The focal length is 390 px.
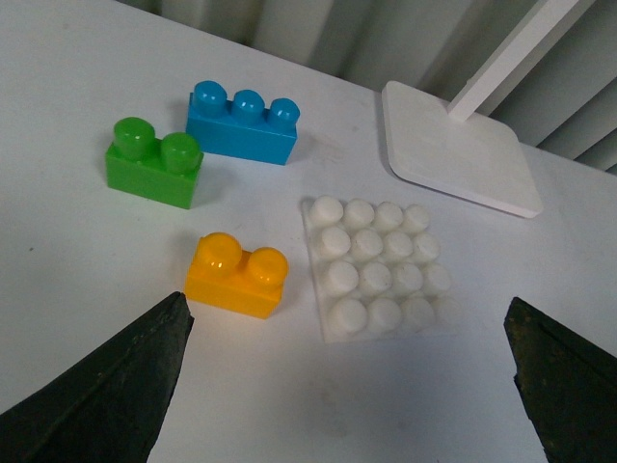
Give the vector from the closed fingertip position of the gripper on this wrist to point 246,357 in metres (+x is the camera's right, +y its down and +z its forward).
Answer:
(-0.052, 0.064, 0.161)

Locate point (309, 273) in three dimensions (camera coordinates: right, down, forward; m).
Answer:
(0.002, 0.030, 0.318)

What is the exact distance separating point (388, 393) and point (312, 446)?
72 mm

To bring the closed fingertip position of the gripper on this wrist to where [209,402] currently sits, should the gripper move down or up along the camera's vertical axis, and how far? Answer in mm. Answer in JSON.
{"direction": "down", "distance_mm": 85}

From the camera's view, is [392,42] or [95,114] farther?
[392,42]

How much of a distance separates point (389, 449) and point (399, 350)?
73 mm

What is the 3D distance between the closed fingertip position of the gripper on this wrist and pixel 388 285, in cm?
21.6

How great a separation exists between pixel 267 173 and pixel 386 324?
172 millimetres

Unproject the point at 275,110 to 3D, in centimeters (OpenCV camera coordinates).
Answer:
(-2.7, -10.7, 32.5)

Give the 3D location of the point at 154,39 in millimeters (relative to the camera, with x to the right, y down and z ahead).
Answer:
(-164, -213, 409)

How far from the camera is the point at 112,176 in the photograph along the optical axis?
0.918 ft

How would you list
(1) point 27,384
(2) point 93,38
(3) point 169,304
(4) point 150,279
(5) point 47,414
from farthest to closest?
1. (2) point 93,38
2. (4) point 150,279
3. (1) point 27,384
4. (3) point 169,304
5. (5) point 47,414

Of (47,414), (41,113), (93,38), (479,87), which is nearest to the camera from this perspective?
(47,414)

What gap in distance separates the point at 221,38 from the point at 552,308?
487mm

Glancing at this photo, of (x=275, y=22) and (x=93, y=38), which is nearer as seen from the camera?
(x=93, y=38)

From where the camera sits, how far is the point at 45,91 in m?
0.321

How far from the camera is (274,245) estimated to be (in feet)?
1.049

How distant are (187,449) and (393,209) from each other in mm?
251

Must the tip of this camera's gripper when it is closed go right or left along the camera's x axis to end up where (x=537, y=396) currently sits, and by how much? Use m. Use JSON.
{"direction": "right", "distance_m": 0.042}

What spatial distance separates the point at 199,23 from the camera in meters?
0.469

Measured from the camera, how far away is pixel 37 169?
28.1 cm

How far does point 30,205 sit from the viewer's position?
265mm

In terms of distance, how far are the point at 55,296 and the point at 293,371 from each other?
0.163 meters

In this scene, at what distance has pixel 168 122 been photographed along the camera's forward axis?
0.351 metres

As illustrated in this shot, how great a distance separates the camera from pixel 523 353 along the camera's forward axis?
0.303 ft

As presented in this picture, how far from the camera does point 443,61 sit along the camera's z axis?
533 millimetres
